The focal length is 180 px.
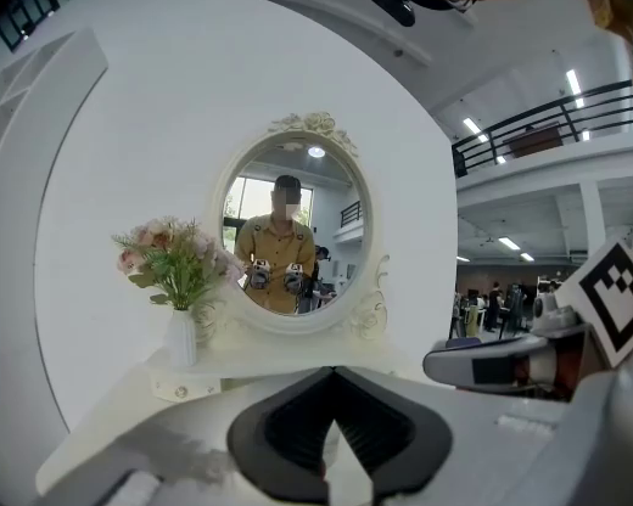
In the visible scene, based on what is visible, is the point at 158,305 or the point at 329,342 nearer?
the point at 158,305

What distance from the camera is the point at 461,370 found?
105mm

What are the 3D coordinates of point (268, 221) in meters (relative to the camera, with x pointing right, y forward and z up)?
(-0.135, 0.513, 0.089)

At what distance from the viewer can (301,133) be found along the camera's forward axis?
518mm

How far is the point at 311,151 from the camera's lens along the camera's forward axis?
562mm

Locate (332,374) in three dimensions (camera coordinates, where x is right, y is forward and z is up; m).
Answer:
(0.008, 0.085, -0.064)

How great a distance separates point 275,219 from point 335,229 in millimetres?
187

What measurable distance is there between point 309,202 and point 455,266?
0.818 m

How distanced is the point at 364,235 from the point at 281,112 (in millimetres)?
472

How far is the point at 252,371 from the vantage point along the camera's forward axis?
1.092 ft

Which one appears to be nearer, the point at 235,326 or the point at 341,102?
the point at 235,326

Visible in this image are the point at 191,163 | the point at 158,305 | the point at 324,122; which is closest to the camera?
the point at 158,305

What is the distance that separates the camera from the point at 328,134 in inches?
21.15

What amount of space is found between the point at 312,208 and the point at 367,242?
8.09 inches

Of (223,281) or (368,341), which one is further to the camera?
(368,341)

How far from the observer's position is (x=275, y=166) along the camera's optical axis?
52.3 centimetres

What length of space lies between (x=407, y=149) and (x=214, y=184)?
0.741 m

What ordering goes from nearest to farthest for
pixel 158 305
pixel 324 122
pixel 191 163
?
1. pixel 158 305
2. pixel 191 163
3. pixel 324 122

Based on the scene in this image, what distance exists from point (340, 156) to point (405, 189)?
29.2 centimetres

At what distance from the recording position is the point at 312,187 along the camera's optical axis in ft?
1.849

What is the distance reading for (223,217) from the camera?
1.480ft

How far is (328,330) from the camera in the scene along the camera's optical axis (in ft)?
1.696

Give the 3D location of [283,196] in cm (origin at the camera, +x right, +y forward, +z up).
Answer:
(-9.8, 53.1, 16.7)
